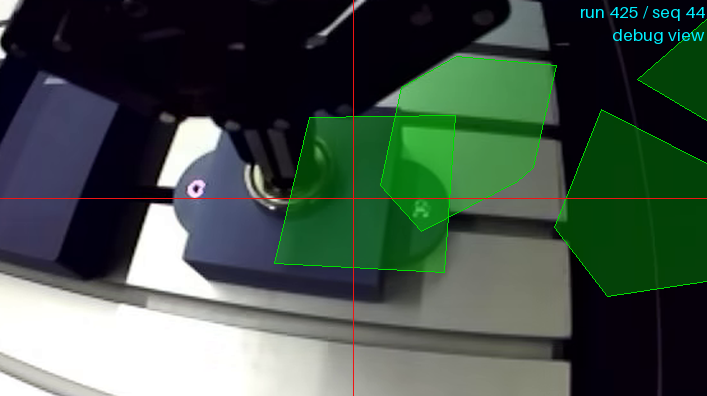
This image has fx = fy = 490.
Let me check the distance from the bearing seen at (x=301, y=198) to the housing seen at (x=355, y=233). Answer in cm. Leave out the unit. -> 2.3
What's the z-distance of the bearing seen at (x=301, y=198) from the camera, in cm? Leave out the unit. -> 17.6
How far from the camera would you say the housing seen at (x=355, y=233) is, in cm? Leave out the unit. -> 17.3
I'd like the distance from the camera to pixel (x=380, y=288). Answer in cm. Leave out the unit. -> 17.3
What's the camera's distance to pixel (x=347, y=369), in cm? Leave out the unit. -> 17.5
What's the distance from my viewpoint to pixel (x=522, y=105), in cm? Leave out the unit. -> 22.2
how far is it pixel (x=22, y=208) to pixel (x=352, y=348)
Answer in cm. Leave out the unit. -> 19.1
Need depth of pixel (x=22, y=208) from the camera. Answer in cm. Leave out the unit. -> 22.2
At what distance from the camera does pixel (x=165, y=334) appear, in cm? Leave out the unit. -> 18.8
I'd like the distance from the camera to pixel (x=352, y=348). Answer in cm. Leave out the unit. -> 17.8
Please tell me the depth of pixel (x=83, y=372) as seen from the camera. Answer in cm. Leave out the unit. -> 18.3
